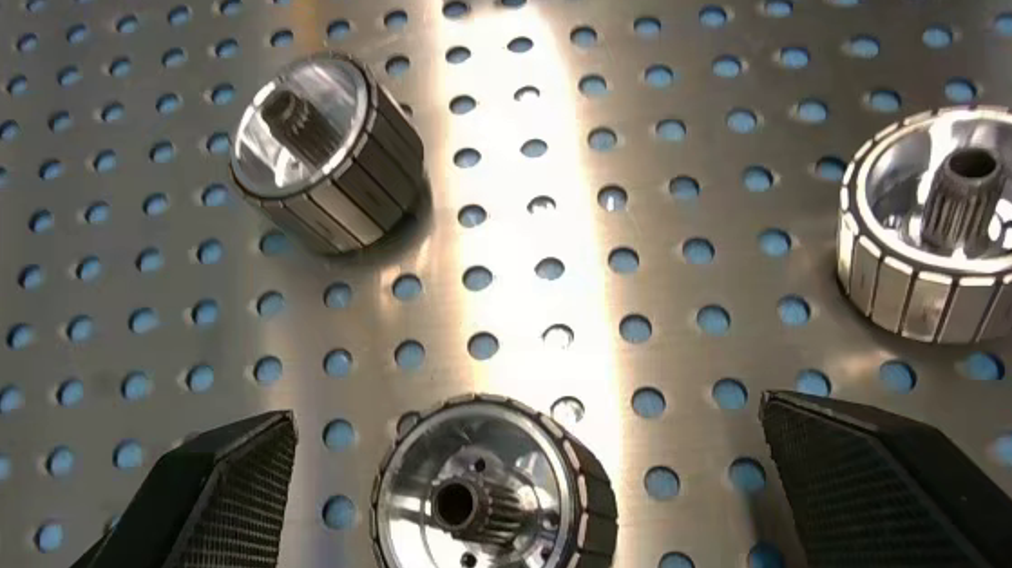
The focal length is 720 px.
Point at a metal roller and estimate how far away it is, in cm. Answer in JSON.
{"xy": [940, 190], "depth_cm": 11.7}
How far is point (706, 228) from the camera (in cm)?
15.8
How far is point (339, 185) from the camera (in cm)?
15.0
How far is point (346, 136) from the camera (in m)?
0.15
